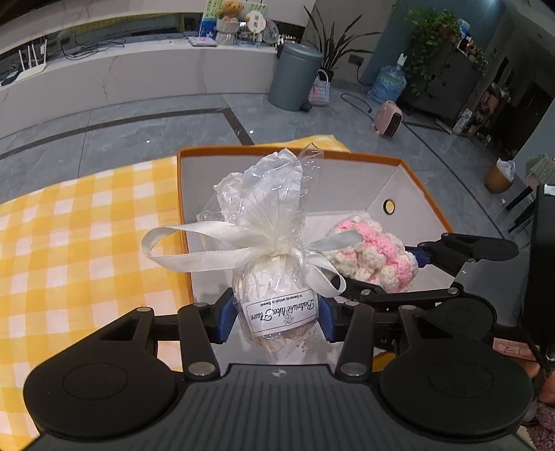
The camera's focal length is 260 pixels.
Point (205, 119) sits 1.200 m from the camera.
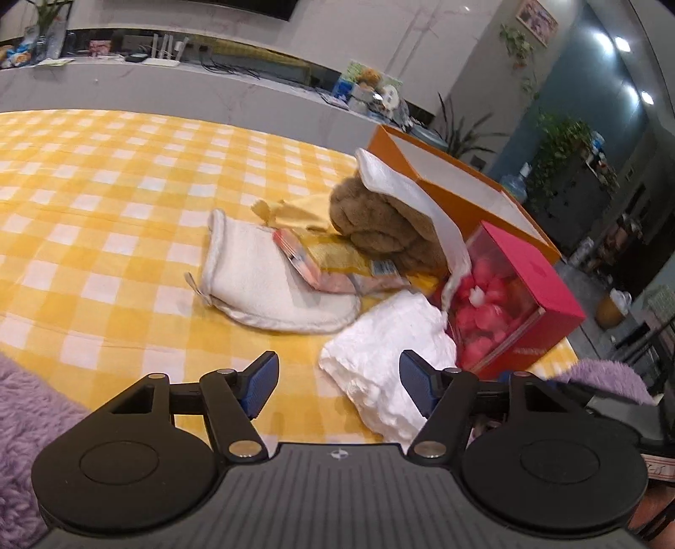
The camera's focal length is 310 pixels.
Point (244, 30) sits 1.275 m from the camera.
